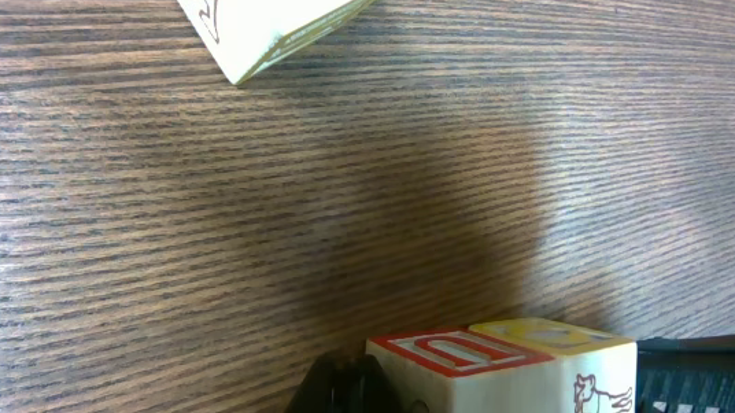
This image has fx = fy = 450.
The depth at the point at 146,100 is 8.0 cm.
Out of the point at 672,228 and the point at 54,95, closest to the camera is the point at 54,95.
In this image, the depth of the point at 51,356 is roughly 7.1 cm.
